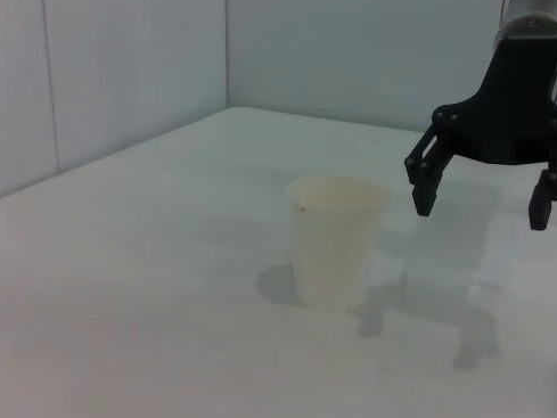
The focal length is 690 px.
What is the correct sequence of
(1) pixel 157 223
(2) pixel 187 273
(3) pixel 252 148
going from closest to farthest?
(2) pixel 187 273, (1) pixel 157 223, (3) pixel 252 148

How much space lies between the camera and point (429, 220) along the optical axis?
0.651 metres

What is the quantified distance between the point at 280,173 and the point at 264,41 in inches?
11.61

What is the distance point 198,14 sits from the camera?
0.910 meters

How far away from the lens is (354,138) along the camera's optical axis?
2.960 feet

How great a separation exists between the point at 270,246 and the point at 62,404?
0.238 m

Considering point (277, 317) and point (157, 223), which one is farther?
point (157, 223)

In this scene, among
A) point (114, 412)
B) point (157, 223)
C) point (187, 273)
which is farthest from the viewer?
point (157, 223)

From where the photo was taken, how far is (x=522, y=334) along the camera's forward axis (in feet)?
1.539

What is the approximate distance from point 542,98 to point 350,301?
0.187 metres

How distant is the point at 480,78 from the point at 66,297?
1.986 feet

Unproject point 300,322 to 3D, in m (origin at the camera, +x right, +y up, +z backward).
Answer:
(0.015, -0.077, -0.470)

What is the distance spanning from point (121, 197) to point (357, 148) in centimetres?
31.9

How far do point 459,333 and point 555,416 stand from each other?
0.298 ft

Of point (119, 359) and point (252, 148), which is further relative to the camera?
point (252, 148)

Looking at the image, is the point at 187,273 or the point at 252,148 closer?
the point at 187,273

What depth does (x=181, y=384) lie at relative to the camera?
40.3cm

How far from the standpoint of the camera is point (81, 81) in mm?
724

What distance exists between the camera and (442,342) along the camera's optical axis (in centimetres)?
45.6

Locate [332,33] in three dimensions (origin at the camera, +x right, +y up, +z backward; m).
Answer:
(0.072, 0.238, -0.934)

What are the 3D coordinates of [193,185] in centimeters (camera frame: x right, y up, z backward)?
(-8.7, 2.4, -70.8)

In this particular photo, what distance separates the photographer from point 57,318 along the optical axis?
463 millimetres

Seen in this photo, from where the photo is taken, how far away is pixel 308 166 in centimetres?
78.3
